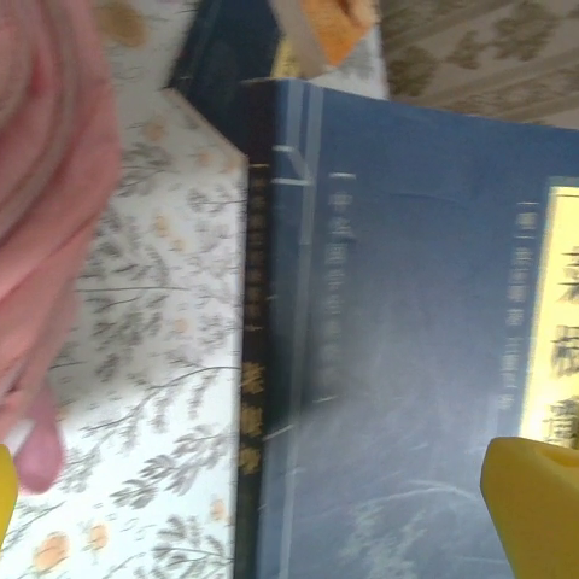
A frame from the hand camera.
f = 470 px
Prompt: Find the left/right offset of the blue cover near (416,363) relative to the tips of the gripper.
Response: The arm's lateral step to align the jaws with the blue cover near (416,363) is 41 mm to the right.

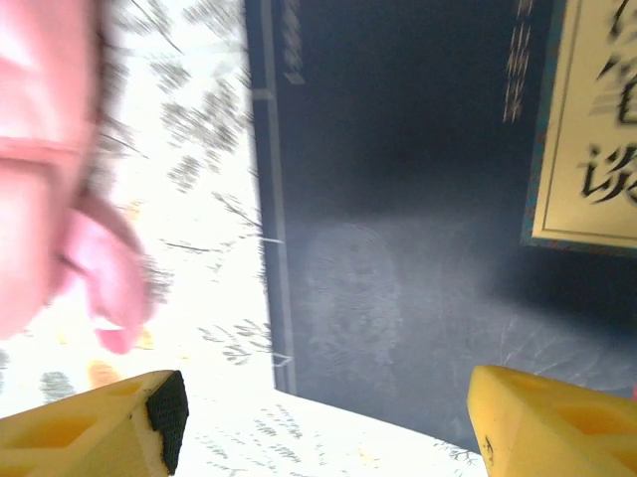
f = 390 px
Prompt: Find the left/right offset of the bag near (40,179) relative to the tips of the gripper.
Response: The arm's lateral step to align the jaws with the bag near (40,179) is 104 mm to the left.

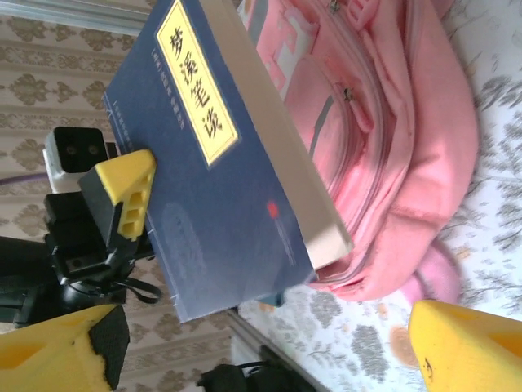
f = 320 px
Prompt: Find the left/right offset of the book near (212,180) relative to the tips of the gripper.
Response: The arm's lateral step to align the jaws with the book near (212,180) is 29 mm to the left.

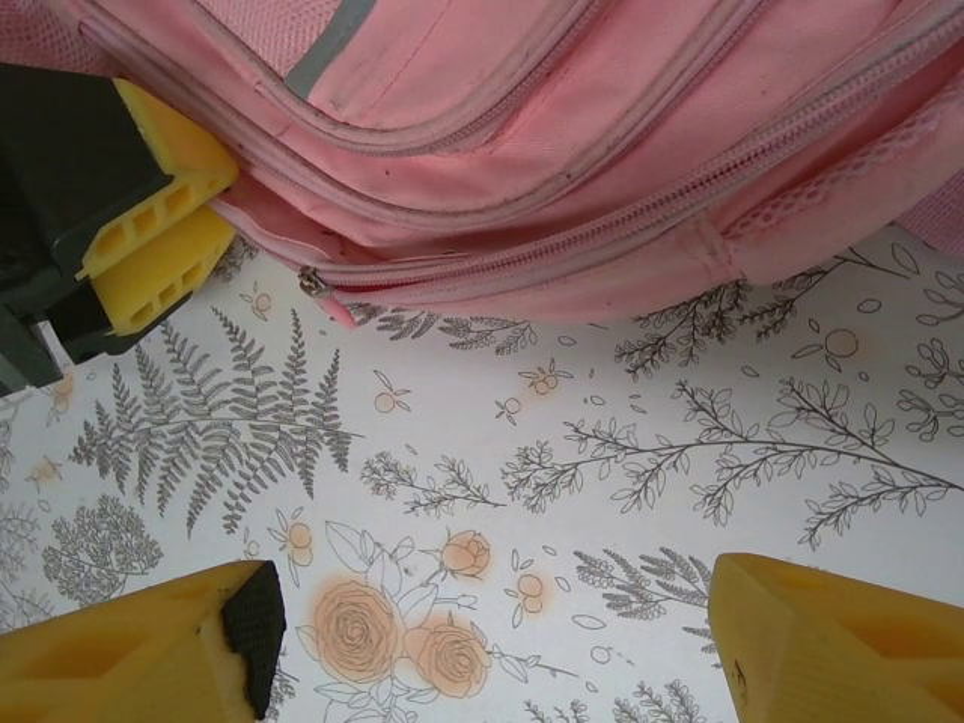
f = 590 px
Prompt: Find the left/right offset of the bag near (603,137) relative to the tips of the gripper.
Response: The arm's lateral step to align the jaws with the bag near (603,137) is 31 mm to the right.

